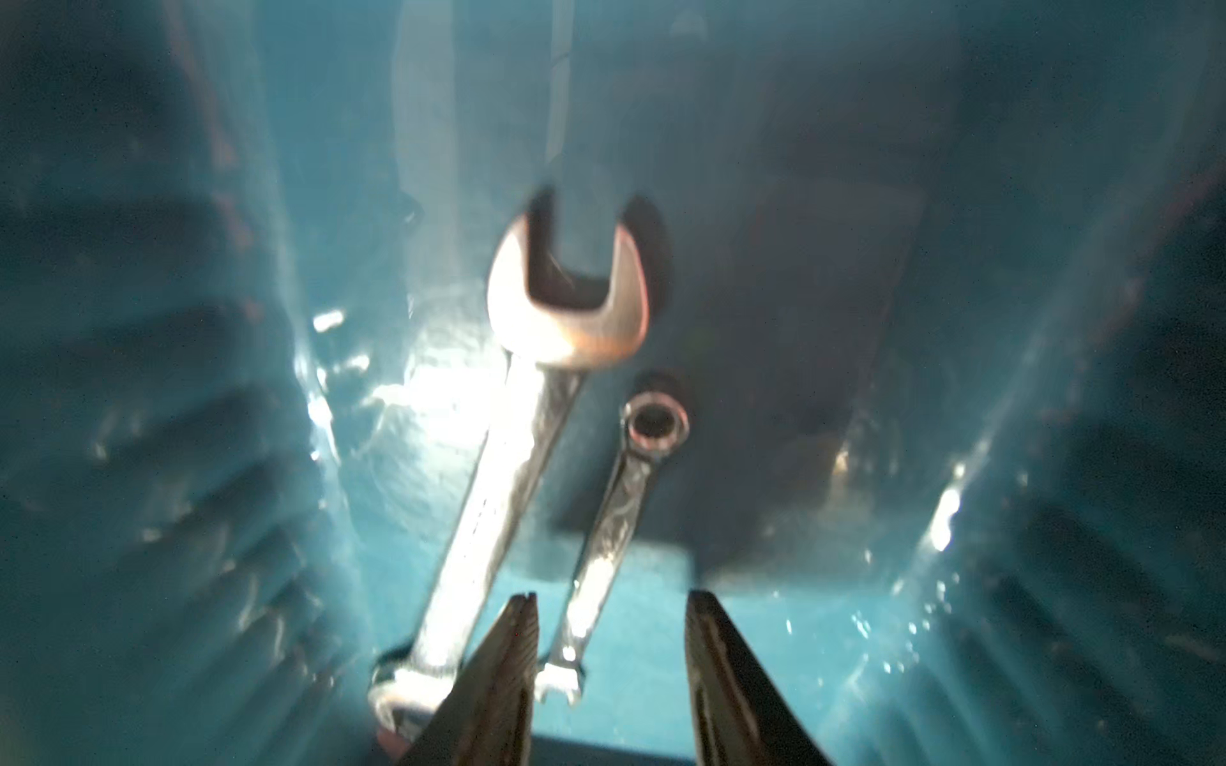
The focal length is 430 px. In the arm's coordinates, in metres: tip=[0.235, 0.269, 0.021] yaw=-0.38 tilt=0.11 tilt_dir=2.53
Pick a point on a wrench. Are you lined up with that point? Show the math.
Wrench: pixel (653, 413)
Spot straight below the gripper: (613, 586)
Error right in the image: about 0.008 m
Error up in the image: about 0.045 m
Image right, in the arm's axes = (cos(yaw), sin(yaw)) = (cos(-0.38), sin(-0.38)) = (0.929, -0.371)
Image up, in the arm's axes = (-sin(yaw), cos(yaw)) = (0.371, 0.929)
Move = error right * image right + error up * image up = 0.008 * (0.929, -0.371) + 0.045 * (0.371, 0.929) = (0.024, 0.039) m
Target = tip + move = (0.235, 0.269) + (0.024, 0.039) = (0.259, 0.308) m
Distance to move = sqrt(0.024^2 + 0.039^2) = 0.046 m
Lined up (within 0.02 m)? 0.046 >= 0.02, so no
